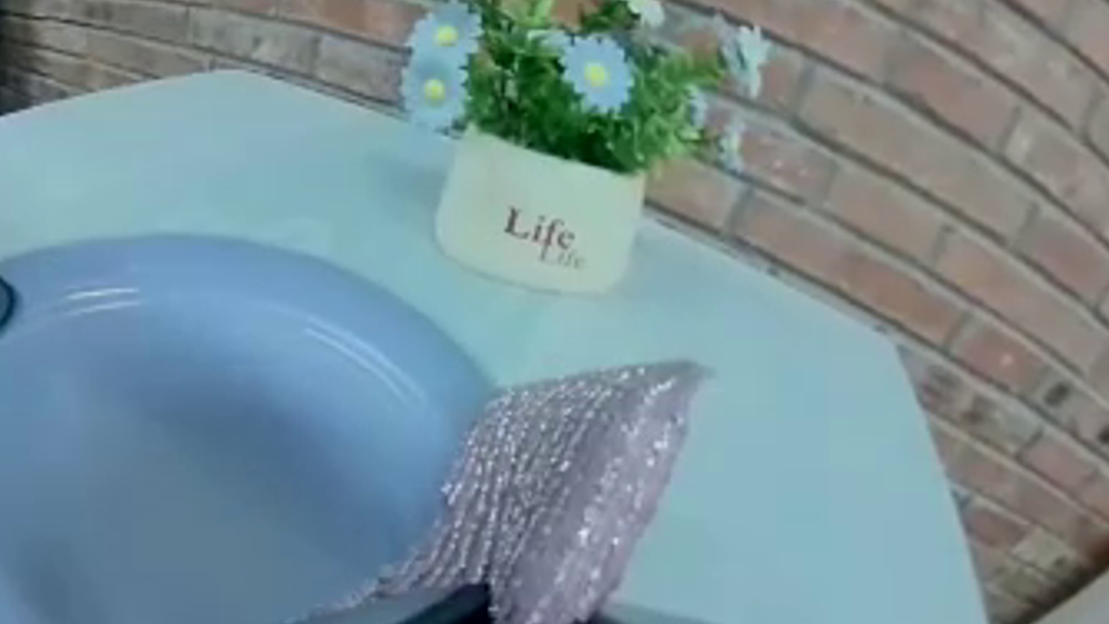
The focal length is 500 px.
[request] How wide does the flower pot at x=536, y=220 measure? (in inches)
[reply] 2.8 in.
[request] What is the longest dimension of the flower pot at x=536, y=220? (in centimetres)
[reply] 11.3 cm.
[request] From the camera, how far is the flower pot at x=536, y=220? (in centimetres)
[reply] 26.3 cm.
